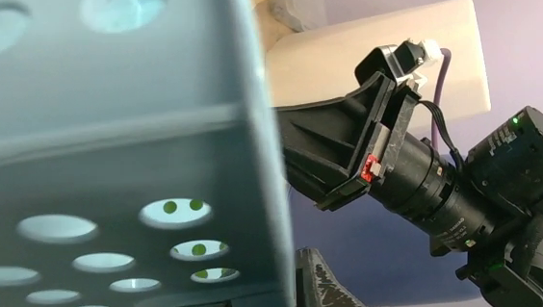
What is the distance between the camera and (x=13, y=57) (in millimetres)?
54

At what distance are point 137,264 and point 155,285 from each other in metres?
0.012

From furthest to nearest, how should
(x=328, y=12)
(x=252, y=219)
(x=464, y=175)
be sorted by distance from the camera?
(x=328, y=12), (x=464, y=175), (x=252, y=219)

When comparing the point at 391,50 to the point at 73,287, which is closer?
the point at 73,287

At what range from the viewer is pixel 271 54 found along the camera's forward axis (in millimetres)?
644

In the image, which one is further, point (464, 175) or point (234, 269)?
point (464, 175)

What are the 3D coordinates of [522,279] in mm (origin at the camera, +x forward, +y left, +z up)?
(283, -185, -93)

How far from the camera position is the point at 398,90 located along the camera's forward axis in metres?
0.304

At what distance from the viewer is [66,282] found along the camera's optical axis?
88mm

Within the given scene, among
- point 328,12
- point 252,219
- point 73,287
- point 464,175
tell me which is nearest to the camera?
point 252,219

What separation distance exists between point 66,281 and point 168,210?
0.128 ft

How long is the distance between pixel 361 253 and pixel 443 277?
108 millimetres

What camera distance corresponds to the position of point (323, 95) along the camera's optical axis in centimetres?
58.7

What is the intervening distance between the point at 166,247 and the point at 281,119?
0.213 meters

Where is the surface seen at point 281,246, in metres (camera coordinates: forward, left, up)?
(0.080, -0.002, -0.018)

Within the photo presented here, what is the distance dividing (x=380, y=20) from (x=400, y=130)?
13.73 inches

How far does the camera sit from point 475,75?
0.506 meters

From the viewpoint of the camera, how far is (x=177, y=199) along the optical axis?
6.4 cm

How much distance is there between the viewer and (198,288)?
3.72 inches

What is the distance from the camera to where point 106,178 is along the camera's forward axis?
0.196ft

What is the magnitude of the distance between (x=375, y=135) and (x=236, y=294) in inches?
8.03

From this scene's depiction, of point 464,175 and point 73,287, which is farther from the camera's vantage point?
point 464,175

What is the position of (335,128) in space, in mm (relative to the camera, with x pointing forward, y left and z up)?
(295, -46, 17)
